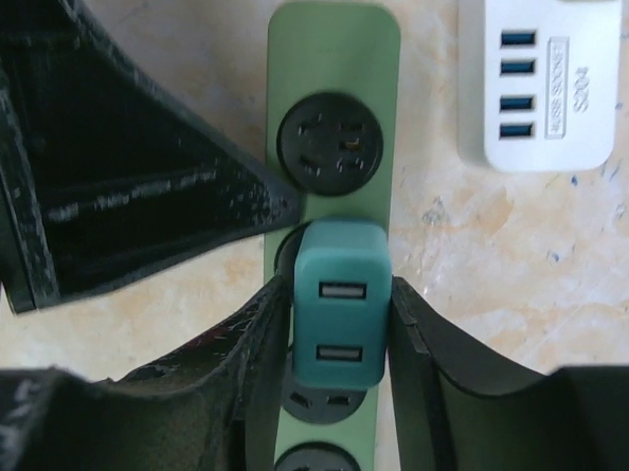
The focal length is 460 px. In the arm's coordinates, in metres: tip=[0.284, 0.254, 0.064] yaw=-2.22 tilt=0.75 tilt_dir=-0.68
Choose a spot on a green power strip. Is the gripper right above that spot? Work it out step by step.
Green power strip: pixel (334, 39)
Going straight down, the gripper lands at: (339, 283)
Offset right in the image ≈ -0.002 m
Offset up in the image ≈ 0.080 m
Image right, in the arm's axes = (cos(yaw), sin(yaw)) = (cos(-2.22), sin(-2.22)) = (-0.605, -0.797)
Image up, in the arm's axes = (-sin(yaw), cos(yaw)) = (0.797, -0.605)
Move = offset right · image right + offset up · image up = -0.002 · (-0.605, -0.797) + 0.080 · (0.797, -0.605) = (0.065, -0.047) m
Goal = tip + move = (0.284, 0.254) + (0.065, -0.047) = (0.349, 0.207) m
Length of the move = √(0.065² + (-0.047)²) = 0.080 m
Lined up (within 0.02 m)? 0.080 ≥ 0.02, so no
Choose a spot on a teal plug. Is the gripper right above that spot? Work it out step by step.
Teal plug: pixel (343, 264)
Going straight down, the gripper lands at: (339, 283)
Offset right in the image ≈ 0.001 m
Offset up in the image ≈ 0.012 m
Image right, in the arm's axes = (cos(yaw), sin(yaw)) = (cos(-2.22), sin(-2.22)) = (-0.605, -0.797)
Image up, in the arm's axes = (-sin(yaw), cos(yaw)) = (0.797, -0.605)
Move = offset right · image right + offset up · image up = 0.001 · (-0.605, -0.797) + 0.012 · (0.797, -0.605) = (0.009, -0.008) m
Goal = tip + move = (0.284, 0.254) + (0.009, -0.008) = (0.293, 0.246) m
Length of the move = √(0.009² + (-0.008)²) = 0.012 m
Lined up (within 0.02 m)? 0.012 < 0.02, so yes
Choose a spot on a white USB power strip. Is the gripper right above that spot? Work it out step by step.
White USB power strip: pixel (537, 37)
Going straight down, the gripper lands at: (339, 283)
Offset right in the image ≈ 0.068 m
Offset up in the image ≈ 0.081 m
Image right, in the arm's axes = (cos(yaw), sin(yaw)) = (cos(-2.22), sin(-2.22)) = (-0.605, -0.797)
Image up, in the arm's axes = (-sin(yaw), cos(yaw)) = (0.797, -0.605)
Move = offset right · image right + offset up · image up = 0.068 · (-0.605, -0.797) + 0.081 · (0.797, -0.605) = (0.023, -0.103) m
Goal = tip + move = (0.284, 0.254) + (0.023, -0.103) = (0.307, 0.151) m
Length of the move = √(0.023² + (-0.103)²) = 0.106 m
Lined up (within 0.02 m)? 0.106 ≥ 0.02, so no
